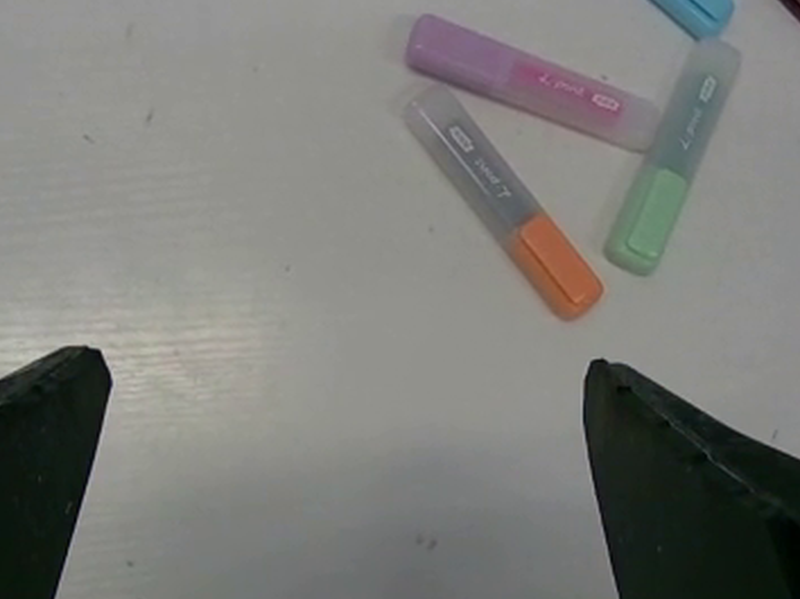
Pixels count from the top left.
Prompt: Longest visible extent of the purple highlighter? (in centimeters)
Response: 11.9

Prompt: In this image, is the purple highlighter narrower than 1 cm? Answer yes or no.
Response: No.

